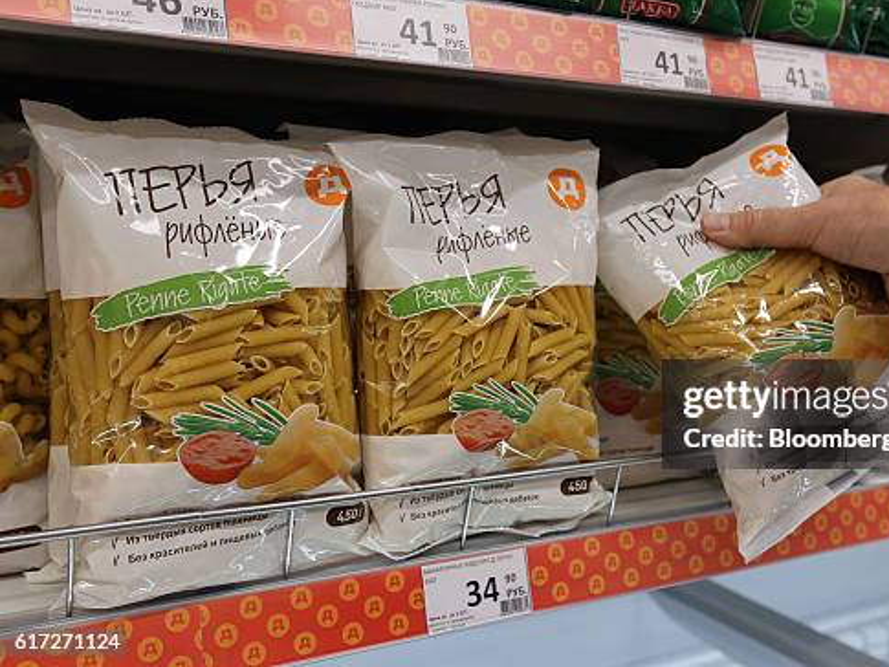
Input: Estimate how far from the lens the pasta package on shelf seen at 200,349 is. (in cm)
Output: 79.0 cm.
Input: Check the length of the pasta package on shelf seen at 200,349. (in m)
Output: 0.263 m.
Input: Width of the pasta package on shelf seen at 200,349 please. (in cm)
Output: 16.4 cm.
